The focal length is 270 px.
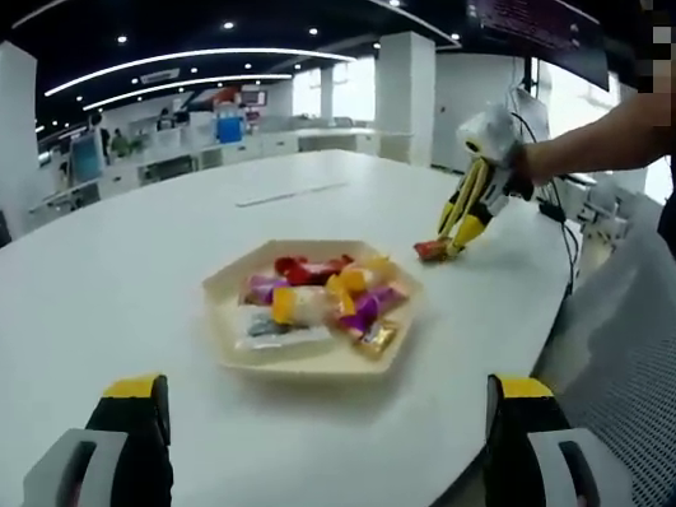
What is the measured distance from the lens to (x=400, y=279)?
0.907 ft

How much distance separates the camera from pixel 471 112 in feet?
12.850

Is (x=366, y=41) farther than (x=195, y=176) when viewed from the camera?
Yes

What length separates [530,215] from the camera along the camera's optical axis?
566 millimetres

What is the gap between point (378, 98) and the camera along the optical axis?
13.565ft

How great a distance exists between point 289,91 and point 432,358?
671.5cm

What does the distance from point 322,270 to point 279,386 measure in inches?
4.95

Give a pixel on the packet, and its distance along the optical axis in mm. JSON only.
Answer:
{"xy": [430, 249], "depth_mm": 353}

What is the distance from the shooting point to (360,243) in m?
0.330

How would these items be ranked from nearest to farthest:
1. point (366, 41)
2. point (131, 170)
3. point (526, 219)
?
point (526, 219) < point (131, 170) < point (366, 41)

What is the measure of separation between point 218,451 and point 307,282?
0.174 metres

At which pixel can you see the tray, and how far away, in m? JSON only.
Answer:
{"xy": [349, 358], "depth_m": 0.206}

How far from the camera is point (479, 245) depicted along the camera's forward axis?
407mm

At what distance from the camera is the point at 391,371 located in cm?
20.1

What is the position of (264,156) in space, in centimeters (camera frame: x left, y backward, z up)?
(70.3, -241.4, 94.5)

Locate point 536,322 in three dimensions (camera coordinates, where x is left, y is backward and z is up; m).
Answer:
(-0.229, -0.240, -0.077)

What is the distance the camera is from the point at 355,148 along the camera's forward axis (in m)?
3.105

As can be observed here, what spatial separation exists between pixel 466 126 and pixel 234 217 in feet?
1.435

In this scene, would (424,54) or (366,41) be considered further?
(366,41)
